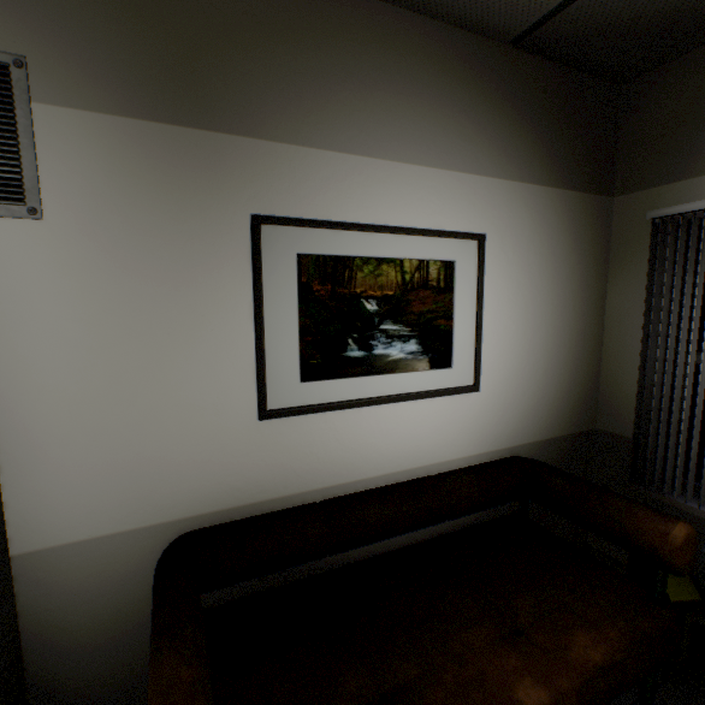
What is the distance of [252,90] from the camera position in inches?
62.2

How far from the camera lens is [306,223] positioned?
5.61 feet

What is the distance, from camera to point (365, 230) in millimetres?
1843

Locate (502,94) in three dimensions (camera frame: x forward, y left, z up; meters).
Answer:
(2.15, -0.82, 1.41)

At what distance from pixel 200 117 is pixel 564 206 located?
215cm

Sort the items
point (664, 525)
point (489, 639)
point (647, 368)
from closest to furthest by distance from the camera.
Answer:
point (489, 639), point (664, 525), point (647, 368)

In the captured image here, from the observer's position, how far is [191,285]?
1556mm

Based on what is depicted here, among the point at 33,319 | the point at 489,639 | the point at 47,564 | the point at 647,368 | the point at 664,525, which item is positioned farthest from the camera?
the point at 647,368

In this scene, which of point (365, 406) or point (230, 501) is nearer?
point (230, 501)

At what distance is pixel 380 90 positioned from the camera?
6.00ft

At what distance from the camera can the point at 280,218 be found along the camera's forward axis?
1.66m

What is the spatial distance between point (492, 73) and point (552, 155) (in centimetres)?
61

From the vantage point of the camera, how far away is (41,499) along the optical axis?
140 cm

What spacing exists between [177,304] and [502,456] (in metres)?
2.07

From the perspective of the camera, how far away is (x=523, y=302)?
239 centimetres

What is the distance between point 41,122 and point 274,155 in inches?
32.2

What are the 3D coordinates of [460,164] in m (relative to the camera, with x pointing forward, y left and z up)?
(2.07, -0.57, 1.00)

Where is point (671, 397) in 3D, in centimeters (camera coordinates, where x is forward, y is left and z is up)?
(250, -202, -29)

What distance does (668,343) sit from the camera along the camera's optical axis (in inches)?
90.5

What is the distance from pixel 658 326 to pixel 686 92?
4.40 feet

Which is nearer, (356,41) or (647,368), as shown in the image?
(356,41)

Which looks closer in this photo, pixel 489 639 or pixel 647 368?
pixel 489 639

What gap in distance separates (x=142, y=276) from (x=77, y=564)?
117 centimetres
